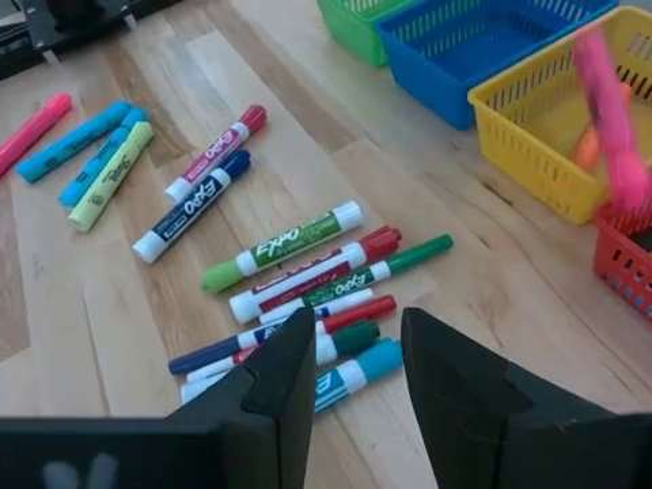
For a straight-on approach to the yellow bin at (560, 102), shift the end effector 17.9 cm to the right and 4.1 cm up.
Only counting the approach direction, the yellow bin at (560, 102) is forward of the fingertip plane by 26.5 cm.
